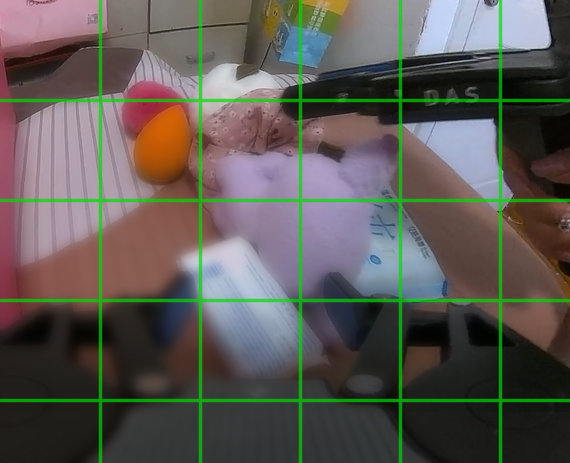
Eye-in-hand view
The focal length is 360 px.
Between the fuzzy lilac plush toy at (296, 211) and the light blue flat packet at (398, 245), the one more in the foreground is the fuzzy lilac plush toy.
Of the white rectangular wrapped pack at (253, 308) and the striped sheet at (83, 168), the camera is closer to the white rectangular wrapped pack.
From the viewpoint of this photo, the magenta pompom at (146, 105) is 24.9 centimetres away.
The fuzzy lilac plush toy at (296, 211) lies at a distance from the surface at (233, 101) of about 9.6 centimetres.
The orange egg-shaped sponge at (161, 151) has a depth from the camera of 22.5 centimetres.
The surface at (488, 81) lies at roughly 10.4 centimetres from the camera.
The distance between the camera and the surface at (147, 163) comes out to 22.7 centimetres.
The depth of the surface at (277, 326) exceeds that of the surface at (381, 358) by 9.0 centimetres.
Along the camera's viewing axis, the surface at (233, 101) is 21.5 centimetres out.
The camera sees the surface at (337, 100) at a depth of 14.9 centimetres.
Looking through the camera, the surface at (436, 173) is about 33.4 centimetres away.
